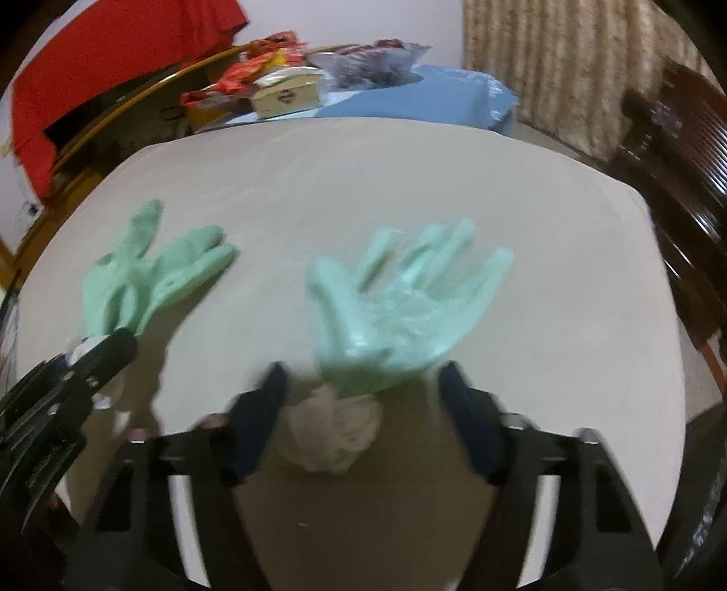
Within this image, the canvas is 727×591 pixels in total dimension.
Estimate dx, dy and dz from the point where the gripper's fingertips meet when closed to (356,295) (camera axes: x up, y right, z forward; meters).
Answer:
(0.038, -0.006, 0.016)

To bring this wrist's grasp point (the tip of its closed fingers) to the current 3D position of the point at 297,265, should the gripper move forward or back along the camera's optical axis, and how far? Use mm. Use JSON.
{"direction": "forward", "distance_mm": 44}

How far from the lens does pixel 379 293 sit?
149mm

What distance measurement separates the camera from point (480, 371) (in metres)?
0.121

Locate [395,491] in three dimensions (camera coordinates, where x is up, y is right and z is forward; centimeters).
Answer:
(-8.0, 1.3, 9.5)

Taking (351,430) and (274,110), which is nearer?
(351,430)

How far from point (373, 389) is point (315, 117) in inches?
15.79

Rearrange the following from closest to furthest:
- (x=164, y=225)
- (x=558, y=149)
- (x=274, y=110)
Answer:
(x=164, y=225) → (x=274, y=110) → (x=558, y=149)

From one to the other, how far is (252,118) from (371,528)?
22.99 inches

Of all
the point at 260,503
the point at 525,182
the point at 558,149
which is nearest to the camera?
the point at 260,503

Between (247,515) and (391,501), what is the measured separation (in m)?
0.067

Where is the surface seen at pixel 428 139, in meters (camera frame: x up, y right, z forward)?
(0.169, 0.068, 0.257)

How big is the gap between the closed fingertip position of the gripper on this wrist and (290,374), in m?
0.039

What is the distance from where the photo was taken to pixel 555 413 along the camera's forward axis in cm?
10.1

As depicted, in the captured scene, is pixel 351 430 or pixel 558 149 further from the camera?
pixel 558 149

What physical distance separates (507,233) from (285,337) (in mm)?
155

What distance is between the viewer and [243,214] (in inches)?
8.64

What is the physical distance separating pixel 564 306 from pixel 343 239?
0.146 m

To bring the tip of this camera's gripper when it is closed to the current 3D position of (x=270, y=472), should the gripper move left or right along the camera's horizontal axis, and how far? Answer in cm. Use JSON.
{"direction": "left", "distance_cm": 4.4}

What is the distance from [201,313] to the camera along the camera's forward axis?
0.162m

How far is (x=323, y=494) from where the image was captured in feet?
0.318

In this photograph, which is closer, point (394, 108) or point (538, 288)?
point (538, 288)

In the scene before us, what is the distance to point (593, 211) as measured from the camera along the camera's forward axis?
6.94 inches

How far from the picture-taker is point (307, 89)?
1.161 feet

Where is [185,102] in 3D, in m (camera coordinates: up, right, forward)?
(0.400, -0.368, 0.373)

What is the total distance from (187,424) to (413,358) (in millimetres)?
127

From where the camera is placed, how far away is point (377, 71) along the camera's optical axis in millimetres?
418
